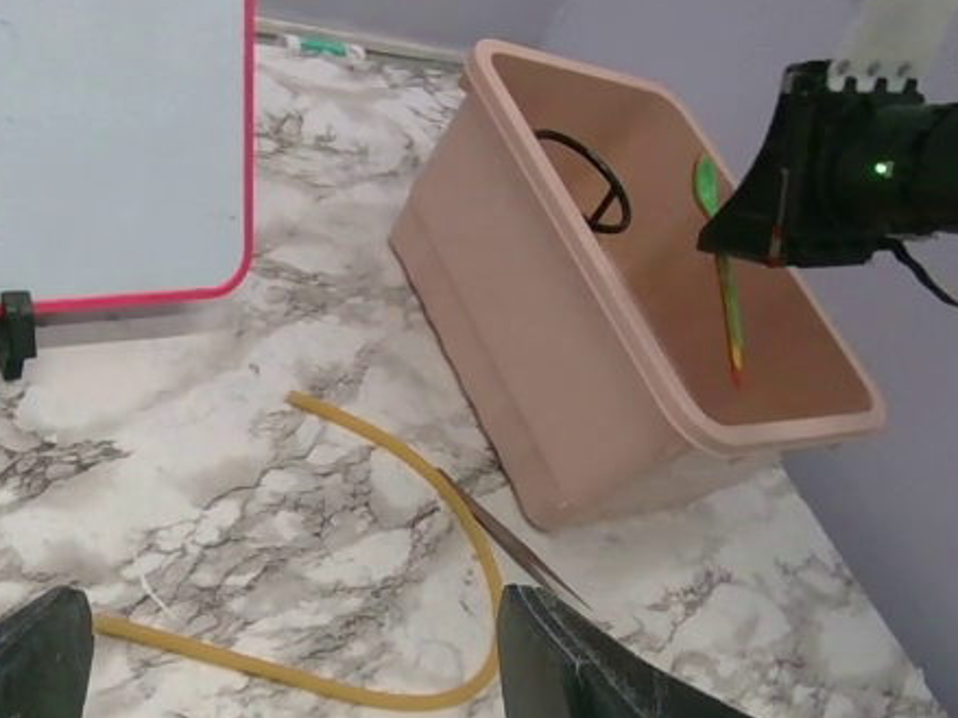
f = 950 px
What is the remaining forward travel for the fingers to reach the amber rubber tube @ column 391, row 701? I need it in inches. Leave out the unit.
5.4
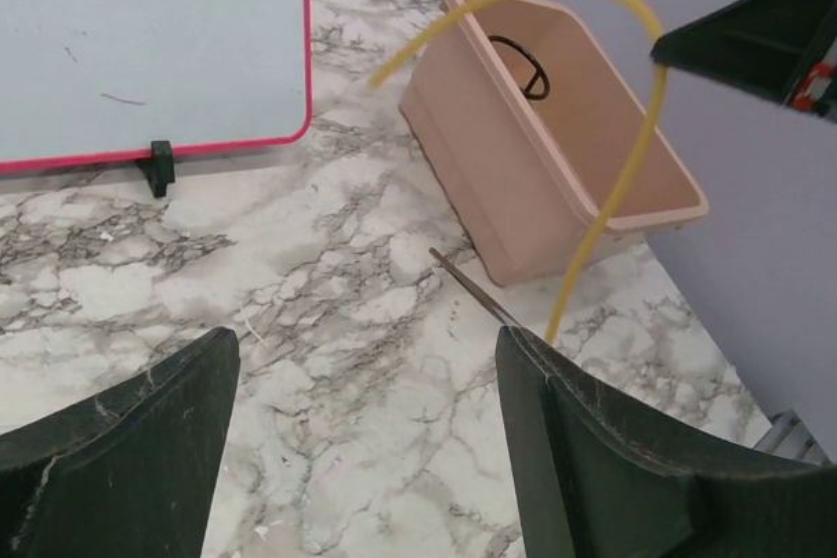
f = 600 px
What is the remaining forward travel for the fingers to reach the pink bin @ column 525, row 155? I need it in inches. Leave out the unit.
12.6
